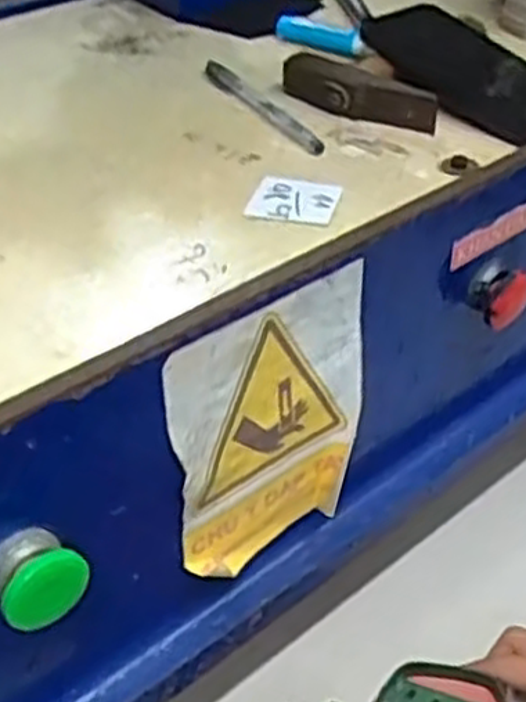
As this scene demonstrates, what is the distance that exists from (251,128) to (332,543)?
26.7 cm

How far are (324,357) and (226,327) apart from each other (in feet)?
0.26

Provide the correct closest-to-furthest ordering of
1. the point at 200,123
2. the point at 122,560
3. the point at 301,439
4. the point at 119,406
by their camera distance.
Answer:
the point at 119,406 < the point at 122,560 < the point at 301,439 < the point at 200,123

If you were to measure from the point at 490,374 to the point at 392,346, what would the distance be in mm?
144

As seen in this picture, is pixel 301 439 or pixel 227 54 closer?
pixel 301 439

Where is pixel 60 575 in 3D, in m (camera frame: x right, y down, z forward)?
(-0.087, 0.097, 0.416)

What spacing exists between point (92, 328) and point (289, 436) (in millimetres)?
133

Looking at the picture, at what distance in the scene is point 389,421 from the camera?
589 mm

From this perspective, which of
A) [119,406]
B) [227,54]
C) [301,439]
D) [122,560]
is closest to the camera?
[119,406]

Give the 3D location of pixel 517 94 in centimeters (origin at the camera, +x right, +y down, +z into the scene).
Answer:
(21.1, -21.2, 77.7)

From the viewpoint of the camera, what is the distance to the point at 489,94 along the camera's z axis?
2.583 feet

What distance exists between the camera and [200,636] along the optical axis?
532 millimetres

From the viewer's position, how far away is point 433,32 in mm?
699

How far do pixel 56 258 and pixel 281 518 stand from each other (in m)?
0.20

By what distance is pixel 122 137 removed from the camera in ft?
1.98

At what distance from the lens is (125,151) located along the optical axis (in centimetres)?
59.1

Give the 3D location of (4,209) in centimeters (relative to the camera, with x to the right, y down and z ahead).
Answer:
(-14.0, -7.6, 53.6)

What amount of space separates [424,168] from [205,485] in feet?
0.75

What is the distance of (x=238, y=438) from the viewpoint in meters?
0.49

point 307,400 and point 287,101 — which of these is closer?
point 307,400

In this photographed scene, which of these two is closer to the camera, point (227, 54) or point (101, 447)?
point (101, 447)

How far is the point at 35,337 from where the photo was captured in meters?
0.45

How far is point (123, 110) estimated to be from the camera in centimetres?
63.1
